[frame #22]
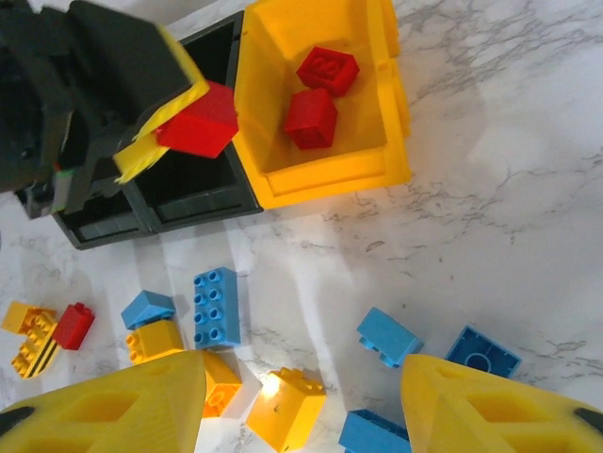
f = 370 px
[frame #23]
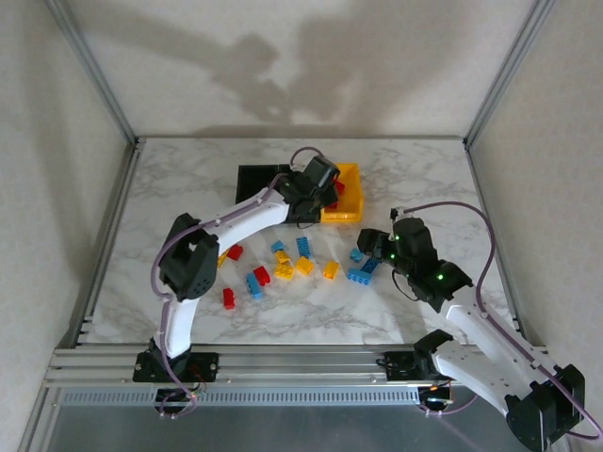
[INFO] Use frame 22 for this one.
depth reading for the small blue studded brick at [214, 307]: 0.303 m
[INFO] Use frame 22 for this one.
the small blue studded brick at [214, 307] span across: 0.037 m
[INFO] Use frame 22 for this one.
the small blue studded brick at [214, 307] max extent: 0.063 m
